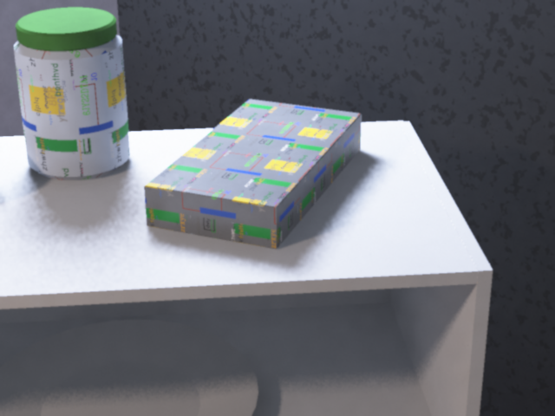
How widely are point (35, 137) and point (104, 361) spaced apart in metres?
0.233

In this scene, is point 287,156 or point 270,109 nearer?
point 287,156

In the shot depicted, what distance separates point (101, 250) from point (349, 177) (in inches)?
8.95

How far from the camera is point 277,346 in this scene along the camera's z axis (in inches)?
39.98

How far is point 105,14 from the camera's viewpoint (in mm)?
880

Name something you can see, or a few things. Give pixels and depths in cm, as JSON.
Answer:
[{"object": "box", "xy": [254, 173], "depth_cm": 81.2}]

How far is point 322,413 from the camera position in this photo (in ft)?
3.017

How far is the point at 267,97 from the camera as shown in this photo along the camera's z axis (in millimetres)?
1379

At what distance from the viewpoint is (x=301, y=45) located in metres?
1.309

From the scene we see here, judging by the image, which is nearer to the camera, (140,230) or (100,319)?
(140,230)

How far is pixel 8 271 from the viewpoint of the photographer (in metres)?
0.747

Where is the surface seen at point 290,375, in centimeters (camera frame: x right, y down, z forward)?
(1.2, 15.4, 97.1)

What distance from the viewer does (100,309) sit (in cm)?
106.0

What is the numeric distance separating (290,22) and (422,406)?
1.855 feet

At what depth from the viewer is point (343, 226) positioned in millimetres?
806

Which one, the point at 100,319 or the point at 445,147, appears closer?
the point at 100,319

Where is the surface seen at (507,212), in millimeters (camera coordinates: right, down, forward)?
(257, 5, 1184)

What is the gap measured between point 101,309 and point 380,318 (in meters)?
0.279
